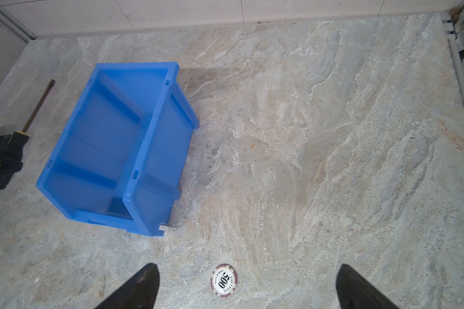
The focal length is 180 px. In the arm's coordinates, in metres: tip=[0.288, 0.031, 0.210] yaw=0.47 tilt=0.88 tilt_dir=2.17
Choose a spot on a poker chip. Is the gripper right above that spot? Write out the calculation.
Poker chip: pixel (223, 280)
Where the gripper would land: (268, 254)
Gap right in the image ≈ -0.068 m
Gap up in the image ≈ -0.033 m
Image right, in the arm's axes = (cos(yaw), sin(yaw)) = (cos(0.47), sin(0.47)) = (0.892, 0.453)
Image up, in the arm's axes = (-sin(yaw), cos(yaw)) = (-0.453, 0.892)
Move = gap right × image right + gap up × image up = -0.068 × (0.892, 0.453) + (-0.033) × (-0.453, 0.892) = (-0.046, -0.060) m
New position = tip + move = (0.288, 0.031) + (-0.046, -0.060) = (0.242, -0.029) m
Length of the move = √((-0.046)² + (-0.060)²) = 0.076 m
Lined up (within 0.02 m)? 0.076 ≥ 0.02, so no
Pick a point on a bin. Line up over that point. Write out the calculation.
Bin: pixel (108, 179)
Where the gripper would land: (268, 254)
Gap right in the image ≈ -0.293 m
Gap up in the image ≈ 0.117 m
Image right, in the arm's axes = (cos(yaw), sin(yaw)) = (cos(0.47), sin(0.47)) = (0.892, 0.453)
Image up, in the arm's axes = (-sin(yaw), cos(yaw)) = (-0.453, 0.892)
Move = gap right × image right + gap up × image up = -0.293 × (0.892, 0.453) + 0.117 × (-0.453, 0.892) = (-0.314, -0.028) m
New position = tip + move = (0.288, 0.031) + (-0.314, -0.028) = (-0.026, 0.003) m
Length of the move = √((-0.314)² + (-0.028)²) = 0.315 m
Lined up before moving (within 0.02 m)? 0.315 ≥ 0.02, so no
